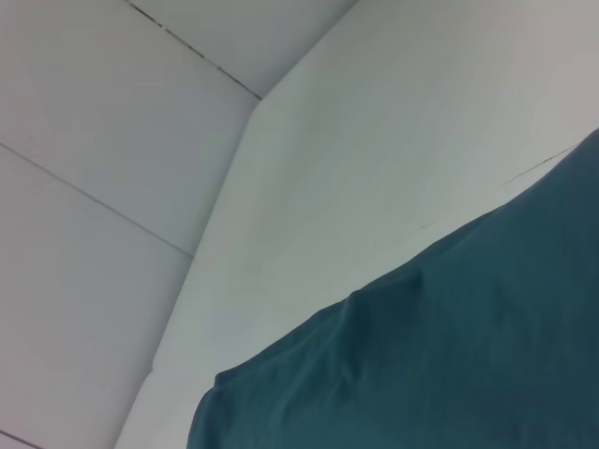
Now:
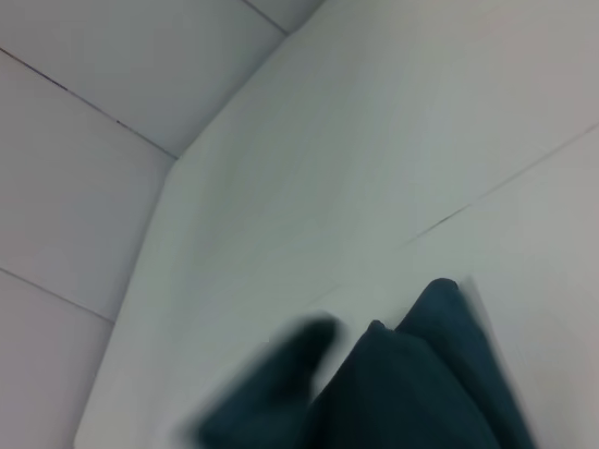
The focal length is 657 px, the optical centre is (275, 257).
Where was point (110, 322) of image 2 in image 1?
[189, 255]
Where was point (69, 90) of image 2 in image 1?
[161, 26]
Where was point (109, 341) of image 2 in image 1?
[188, 274]
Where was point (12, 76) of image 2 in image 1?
[108, 10]
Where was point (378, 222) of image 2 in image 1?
[473, 163]
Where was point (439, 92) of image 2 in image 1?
[549, 31]
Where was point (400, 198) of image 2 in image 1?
[498, 140]
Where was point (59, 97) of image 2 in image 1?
[151, 32]
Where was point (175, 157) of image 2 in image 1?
[259, 98]
